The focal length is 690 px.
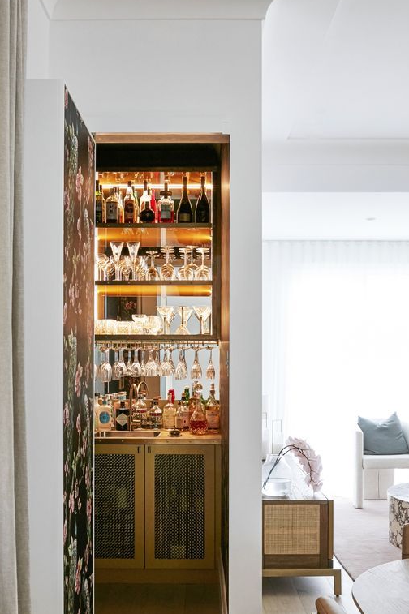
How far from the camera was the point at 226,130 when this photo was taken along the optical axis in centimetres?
318

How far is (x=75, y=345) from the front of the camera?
268 cm

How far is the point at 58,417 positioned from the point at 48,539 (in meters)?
0.42

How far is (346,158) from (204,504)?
126 inches

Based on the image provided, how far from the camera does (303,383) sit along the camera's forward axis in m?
8.24

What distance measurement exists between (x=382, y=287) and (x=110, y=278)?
4.82 m

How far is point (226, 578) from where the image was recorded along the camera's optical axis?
11.0ft

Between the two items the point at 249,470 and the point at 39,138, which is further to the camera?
the point at 249,470

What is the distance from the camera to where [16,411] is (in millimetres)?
2061

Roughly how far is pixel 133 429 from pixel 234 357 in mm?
1444

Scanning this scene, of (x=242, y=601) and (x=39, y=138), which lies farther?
(x=242, y=601)

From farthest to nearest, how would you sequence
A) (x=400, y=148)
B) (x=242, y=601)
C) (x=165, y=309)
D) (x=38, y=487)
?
1. (x=400, y=148)
2. (x=165, y=309)
3. (x=242, y=601)
4. (x=38, y=487)

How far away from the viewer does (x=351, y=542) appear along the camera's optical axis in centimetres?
525

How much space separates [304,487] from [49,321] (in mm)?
2603

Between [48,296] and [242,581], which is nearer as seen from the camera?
[48,296]

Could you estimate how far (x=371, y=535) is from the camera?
17.9 feet

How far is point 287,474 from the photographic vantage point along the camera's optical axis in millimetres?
4944

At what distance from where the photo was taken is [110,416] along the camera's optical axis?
426cm

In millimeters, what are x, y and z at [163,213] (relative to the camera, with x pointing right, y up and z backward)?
(-252, 571, -4272)

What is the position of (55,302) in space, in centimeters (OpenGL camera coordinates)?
(-52, 2, -241)

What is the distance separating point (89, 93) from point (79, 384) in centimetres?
138

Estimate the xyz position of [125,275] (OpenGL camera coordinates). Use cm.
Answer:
(-48, 19, -423)

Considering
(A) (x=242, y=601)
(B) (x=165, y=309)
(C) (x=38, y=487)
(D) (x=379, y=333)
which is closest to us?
(C) (x=38, y=487)
